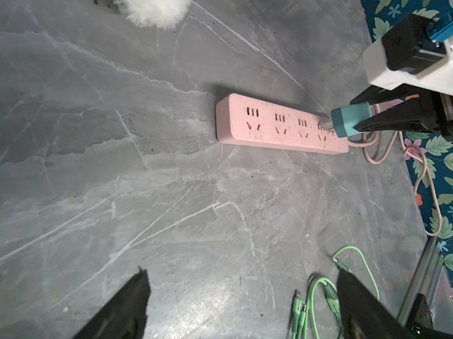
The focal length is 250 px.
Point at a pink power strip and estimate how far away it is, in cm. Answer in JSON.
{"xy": [253, 122], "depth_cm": 25.8}
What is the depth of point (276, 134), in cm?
27.8
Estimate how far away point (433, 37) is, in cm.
18.0
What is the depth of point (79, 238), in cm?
16.8
